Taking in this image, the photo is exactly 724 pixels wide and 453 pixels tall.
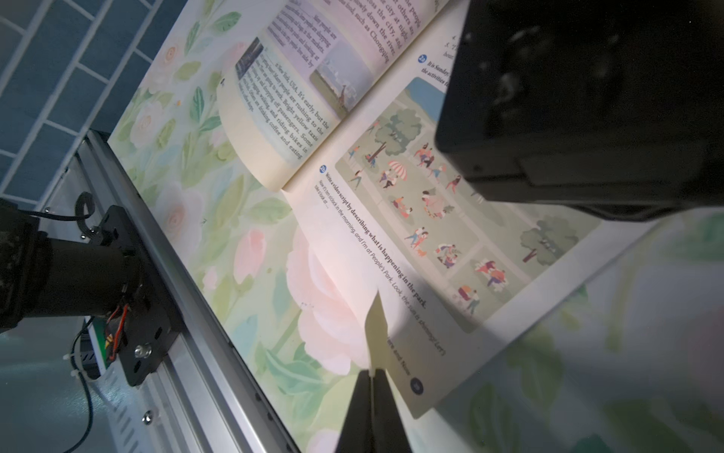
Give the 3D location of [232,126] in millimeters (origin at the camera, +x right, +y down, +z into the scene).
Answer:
(-94, -71, 182)

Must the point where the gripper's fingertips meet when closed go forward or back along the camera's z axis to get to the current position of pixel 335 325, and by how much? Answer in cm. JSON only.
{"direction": "forward", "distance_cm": 6.9}

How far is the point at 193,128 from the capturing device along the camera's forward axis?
0.921ft

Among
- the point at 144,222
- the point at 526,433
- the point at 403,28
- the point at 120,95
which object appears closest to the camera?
the point at 526,433

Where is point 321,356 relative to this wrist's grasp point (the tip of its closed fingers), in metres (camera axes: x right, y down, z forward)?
(-0.028, 0.024, 0.069)

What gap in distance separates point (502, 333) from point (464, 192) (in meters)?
0.07

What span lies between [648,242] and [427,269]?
9.6cm

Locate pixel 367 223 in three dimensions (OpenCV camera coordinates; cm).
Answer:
(0.2, -0.5, 16.0)

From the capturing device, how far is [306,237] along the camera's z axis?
0.18 metres

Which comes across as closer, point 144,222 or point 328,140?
point 328,140

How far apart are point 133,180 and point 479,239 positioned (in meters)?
0.39

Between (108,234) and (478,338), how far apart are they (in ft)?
1.24

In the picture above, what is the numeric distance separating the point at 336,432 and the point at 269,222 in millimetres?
143

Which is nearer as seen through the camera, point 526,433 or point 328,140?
point 526,433

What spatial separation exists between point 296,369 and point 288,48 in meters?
0.20

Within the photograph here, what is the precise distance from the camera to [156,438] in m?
0.21

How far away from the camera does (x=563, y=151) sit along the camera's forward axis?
2.05 inches

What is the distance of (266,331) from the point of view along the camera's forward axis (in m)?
0.19

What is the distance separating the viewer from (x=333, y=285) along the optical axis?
0.561 feet

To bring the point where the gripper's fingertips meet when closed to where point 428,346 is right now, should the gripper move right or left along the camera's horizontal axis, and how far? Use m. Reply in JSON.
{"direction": "right", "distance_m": 0.034}

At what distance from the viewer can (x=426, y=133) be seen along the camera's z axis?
156 mm

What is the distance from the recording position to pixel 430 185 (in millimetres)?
149

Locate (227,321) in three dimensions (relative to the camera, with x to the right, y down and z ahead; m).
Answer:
(-0.109, 0.066, 0.203)

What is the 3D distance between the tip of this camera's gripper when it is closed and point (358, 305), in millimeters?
59

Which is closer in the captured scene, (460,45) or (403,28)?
(460,45)

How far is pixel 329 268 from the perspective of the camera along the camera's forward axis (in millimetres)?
163

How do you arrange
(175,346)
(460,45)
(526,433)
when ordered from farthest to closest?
(175,346)
(526,433)
(460,45)
